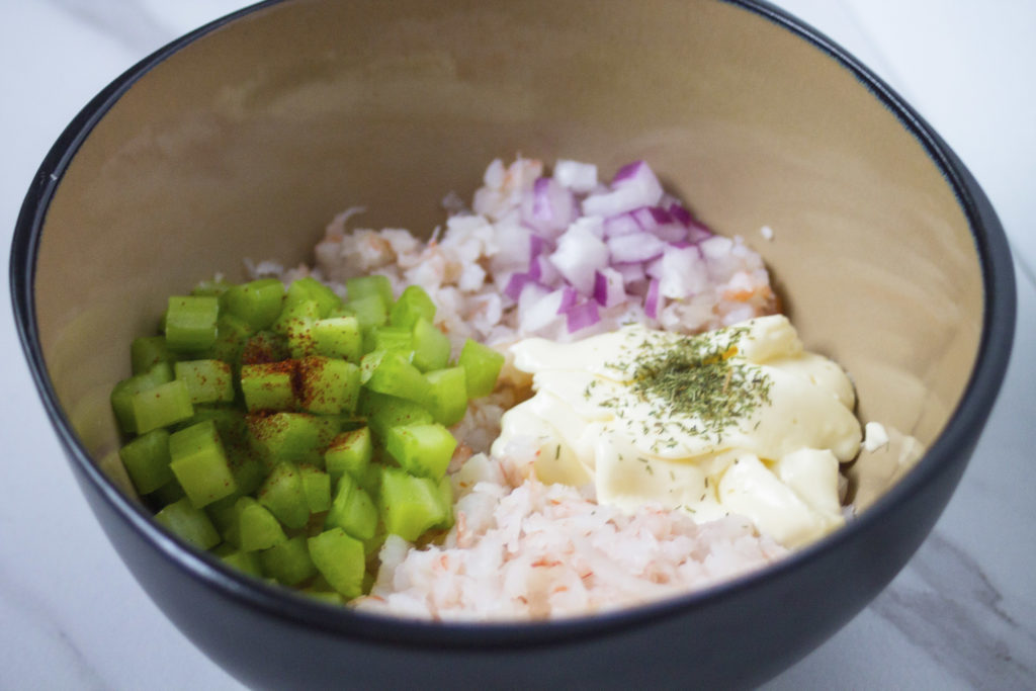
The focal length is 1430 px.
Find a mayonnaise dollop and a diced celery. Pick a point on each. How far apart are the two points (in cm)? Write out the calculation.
Mayonnaise dollop: pixel (688, 433), depth ≈ 23.7 cm
Diced celery: pixel (292, 436), depth ≈ 23.5 cm
Gap in the image plane ≈ 6.5 cm
Depth gap = 23.7 − 23.5 = 0.2 cm
Straight-line distance = √(gap in the image plane² + depth gap²) = √(6.5² + 0.2²) = 6.5 cm
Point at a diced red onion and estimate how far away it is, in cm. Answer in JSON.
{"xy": [580, 257], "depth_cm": 27.1}
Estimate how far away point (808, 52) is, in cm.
24.7
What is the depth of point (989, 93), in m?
0.295
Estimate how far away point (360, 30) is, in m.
0.263
